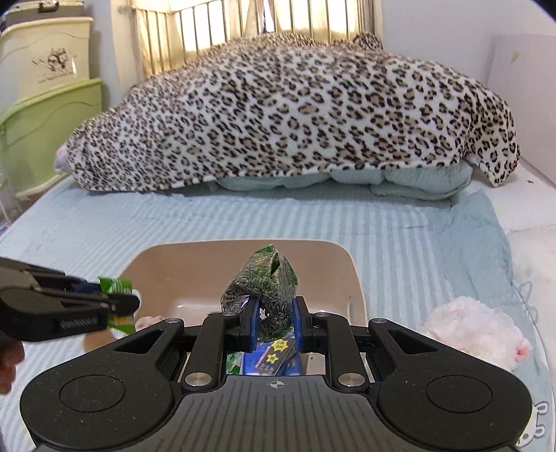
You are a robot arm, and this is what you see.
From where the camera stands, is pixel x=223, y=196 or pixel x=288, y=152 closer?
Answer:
pixel x=288, y=152
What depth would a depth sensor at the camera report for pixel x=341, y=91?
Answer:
approximately 18.9 inches
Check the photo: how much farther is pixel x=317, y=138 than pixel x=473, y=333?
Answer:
approximately 13.4 inches
